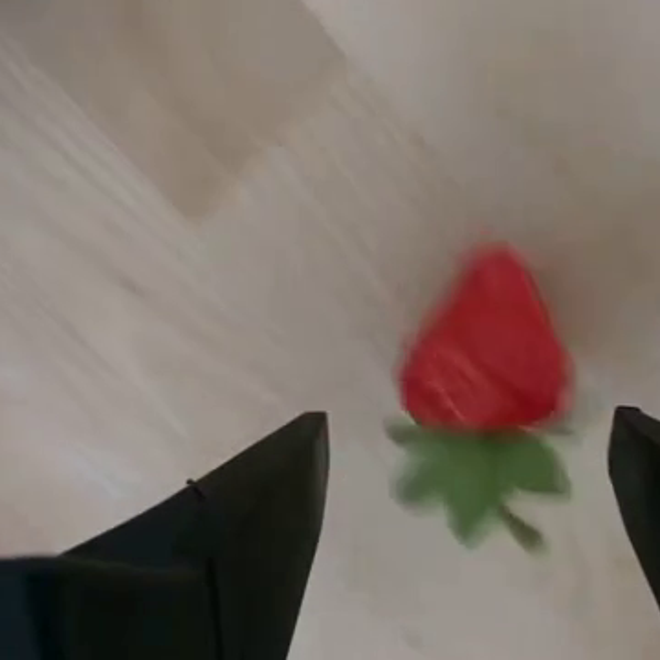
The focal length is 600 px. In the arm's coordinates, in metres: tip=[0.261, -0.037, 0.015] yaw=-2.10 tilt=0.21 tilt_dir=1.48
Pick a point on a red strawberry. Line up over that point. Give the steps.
Red strawberry: pixel (486, 367)
Going straight down, the gripper lands at: (477, 372)
Error right in the picture ~ 0.002 m
Error up in the picture ~ 0.013 m
Picture right, in the arm's axes = (cos(yaw), sin(yaw)) = (cos(-2.10), sin(-2.10)) = (-0.505, -0.863)
Picture up, in the arm's axes = (-sin(yaw), cos(yaw)) = (0.863, -0.505)
Move = error right * picture right + error up * picture up = 0.002 * (-0.505, -0.863) + 0.013 * (0.863, -0.505) = (0.010, -0.008) m
Target = tip + move = (0.261, -0.037) + (0.010, -0.008) = (0.271, -0.045) m
Distance to move = sqrt(0.010**2 + (-0.008)**2) = 0.013 m
Lined up to begin with (within 0.02 m)? 0.013 < 0.02, so yes
